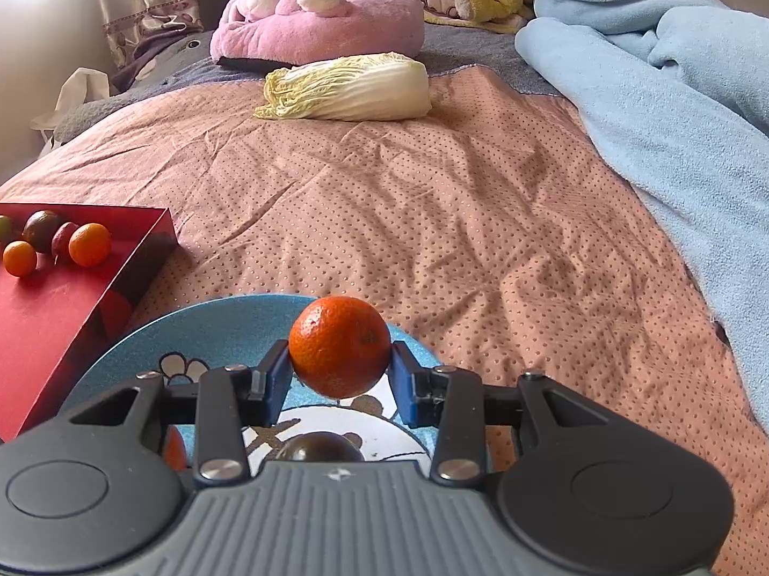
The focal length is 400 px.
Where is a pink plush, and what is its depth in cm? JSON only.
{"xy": [320, 12], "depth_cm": 47.8}
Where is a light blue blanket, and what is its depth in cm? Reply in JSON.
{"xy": [664, 97], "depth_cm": 25.1}
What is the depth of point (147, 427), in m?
0.067
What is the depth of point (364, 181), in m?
0.328
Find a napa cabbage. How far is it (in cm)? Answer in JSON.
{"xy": [347, 89], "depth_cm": 40.9}
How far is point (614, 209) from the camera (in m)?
0.299
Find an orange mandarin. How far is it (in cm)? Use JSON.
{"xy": [339, 344], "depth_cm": 12.7}
